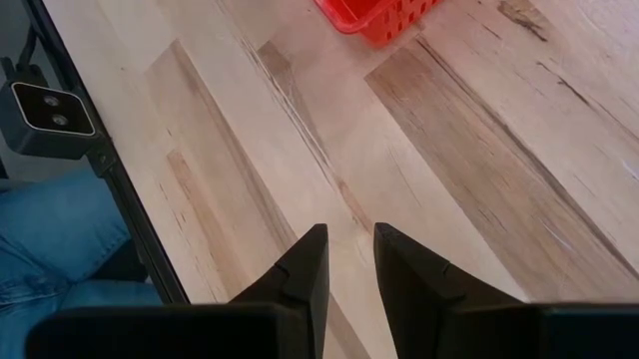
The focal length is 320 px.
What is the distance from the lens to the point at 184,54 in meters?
0.24

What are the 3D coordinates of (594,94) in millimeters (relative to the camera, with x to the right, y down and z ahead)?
(127, -42, 152)

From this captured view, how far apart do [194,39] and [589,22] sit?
0.24 meters

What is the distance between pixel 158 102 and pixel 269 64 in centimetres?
9.6

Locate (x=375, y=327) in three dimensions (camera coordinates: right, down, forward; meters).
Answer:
(0.027, 0.081, 0.181)

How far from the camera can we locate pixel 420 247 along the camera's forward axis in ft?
0.28

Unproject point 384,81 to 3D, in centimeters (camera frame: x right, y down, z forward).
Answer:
(3.3, -5.8, 18.6)

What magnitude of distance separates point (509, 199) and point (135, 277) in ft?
2.57

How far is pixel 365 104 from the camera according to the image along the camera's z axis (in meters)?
0.19

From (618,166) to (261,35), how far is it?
0.691 ft

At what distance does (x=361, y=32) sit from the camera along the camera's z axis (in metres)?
0.14

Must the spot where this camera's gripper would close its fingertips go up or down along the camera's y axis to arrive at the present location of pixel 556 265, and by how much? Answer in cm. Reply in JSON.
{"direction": "down", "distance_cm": 2.2}

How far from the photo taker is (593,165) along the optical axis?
15.1 centimetres

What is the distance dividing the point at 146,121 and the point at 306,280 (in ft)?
0.77

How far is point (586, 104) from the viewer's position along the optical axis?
15.3cm

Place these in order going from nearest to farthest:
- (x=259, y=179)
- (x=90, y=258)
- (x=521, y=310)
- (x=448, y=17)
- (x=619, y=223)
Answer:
(x=521, y=310), (x=619, y=223), (x=448, y=17), (x=259, y=179), (x=90, y=258)

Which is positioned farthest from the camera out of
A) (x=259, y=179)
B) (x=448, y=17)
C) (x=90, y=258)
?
(x=90, y=258)

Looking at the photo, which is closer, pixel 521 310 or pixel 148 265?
pixel 521 310

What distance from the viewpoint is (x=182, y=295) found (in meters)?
0.23

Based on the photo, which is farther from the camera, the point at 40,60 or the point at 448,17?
the point at 40,60

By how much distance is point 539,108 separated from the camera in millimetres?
160

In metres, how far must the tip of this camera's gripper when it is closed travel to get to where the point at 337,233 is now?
0.08

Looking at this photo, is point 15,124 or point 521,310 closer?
point 521,310

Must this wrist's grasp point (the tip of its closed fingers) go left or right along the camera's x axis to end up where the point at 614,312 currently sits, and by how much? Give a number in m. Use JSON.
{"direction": "right", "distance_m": 0.021}

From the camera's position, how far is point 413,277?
7.2cm

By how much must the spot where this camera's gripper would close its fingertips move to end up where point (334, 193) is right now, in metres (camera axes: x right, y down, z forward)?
(-0.006, -0.012, 0.084)

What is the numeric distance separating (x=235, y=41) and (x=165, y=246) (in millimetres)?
154
